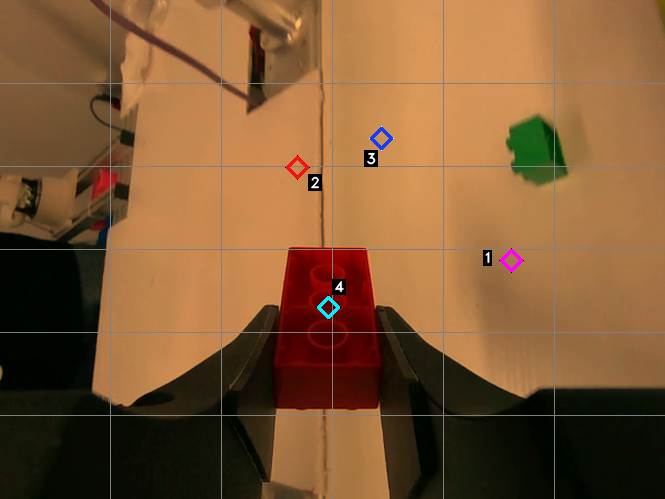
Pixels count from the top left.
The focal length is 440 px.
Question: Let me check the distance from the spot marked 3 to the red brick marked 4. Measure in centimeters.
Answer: Somewhere around 27.4 centimetres.

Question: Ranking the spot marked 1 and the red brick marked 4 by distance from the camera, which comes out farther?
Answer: The spot marked 1 is the more distant one.

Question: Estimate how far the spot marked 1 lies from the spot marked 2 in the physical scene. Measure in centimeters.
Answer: ~24.8 centimetres

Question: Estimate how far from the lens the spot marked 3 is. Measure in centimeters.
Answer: Estimated at 38.3 centimetres.

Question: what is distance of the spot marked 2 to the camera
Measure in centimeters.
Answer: Roughly 45.4 centimetres from the viewpoint.

